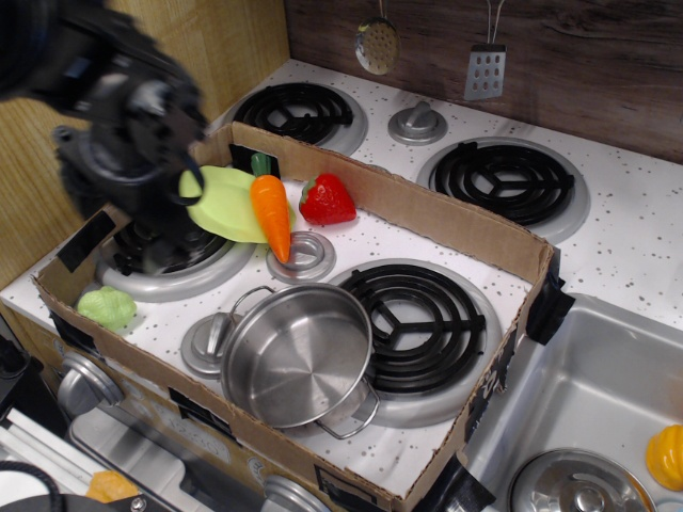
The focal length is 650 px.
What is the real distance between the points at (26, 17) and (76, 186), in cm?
20.5
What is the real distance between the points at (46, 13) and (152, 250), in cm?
20.0
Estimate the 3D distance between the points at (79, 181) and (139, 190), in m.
0.060
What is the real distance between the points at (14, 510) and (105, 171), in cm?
15.4
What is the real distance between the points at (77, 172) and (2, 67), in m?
0.198
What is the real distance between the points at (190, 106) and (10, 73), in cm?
12.4
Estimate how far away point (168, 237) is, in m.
0.365
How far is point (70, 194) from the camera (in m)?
0.382
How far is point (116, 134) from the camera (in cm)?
28.2
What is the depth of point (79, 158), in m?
0.356
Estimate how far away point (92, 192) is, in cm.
39.2
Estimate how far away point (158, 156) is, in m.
0.300
